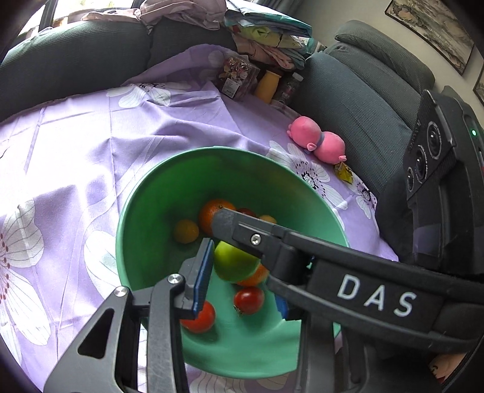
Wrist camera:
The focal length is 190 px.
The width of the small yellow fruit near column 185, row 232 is 2.5 cm.
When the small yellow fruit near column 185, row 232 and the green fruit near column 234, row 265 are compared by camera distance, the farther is the small yellow fruit.
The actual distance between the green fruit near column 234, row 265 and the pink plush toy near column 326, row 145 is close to 44.5 cm.
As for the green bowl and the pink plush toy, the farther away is the pink plush toy.
